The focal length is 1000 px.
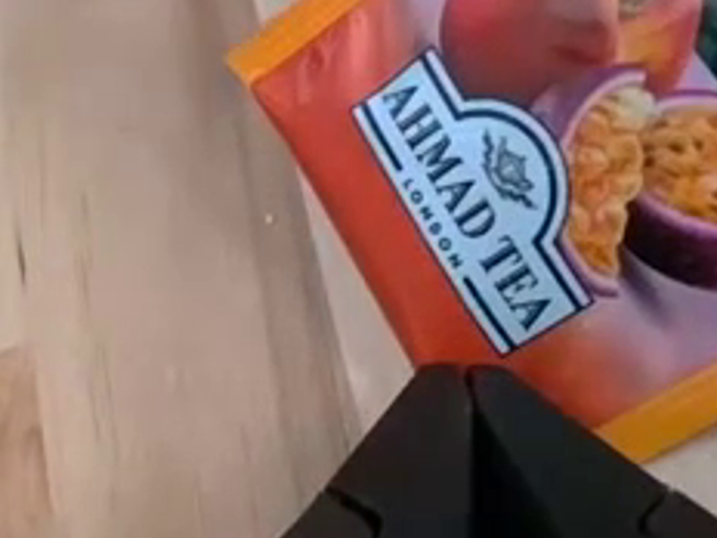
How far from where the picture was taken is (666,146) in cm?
10.1

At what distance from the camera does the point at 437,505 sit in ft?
0.239

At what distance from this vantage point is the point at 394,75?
0.385 feet

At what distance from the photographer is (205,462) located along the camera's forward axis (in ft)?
0.411

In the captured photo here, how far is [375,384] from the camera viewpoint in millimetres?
119

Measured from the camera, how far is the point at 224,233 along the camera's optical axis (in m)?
0.134

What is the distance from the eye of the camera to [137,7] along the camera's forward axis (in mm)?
152

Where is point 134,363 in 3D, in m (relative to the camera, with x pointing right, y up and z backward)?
(-0.029, -0.012, -0.133)

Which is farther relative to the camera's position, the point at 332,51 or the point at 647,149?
the point at 332,51

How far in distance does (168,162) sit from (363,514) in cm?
8.2

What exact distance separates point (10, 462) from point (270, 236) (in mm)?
47

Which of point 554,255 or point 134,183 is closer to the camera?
point 554,255

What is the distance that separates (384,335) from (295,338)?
12 mm

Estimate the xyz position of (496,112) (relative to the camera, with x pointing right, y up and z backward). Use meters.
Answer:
(0.015, 0.017, -0.110)

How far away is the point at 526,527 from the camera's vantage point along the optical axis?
76 millimetres

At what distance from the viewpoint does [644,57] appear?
0.337 ft

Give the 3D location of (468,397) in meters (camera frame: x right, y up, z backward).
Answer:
(0.010, -0.012, -0.096)

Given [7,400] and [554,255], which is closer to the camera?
[554,255]

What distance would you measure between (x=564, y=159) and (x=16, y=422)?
0.082 m

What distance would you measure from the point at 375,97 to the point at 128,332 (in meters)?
0.047
